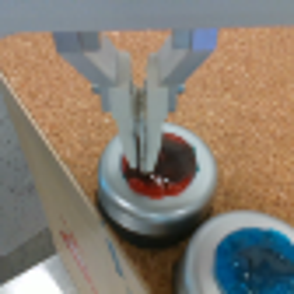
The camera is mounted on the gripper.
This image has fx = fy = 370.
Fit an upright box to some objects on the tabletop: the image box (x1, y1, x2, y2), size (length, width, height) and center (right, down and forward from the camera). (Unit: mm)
silver round tin: [98, 122, 217, 238], [65, 58, 40], [5, 26, 214] mm

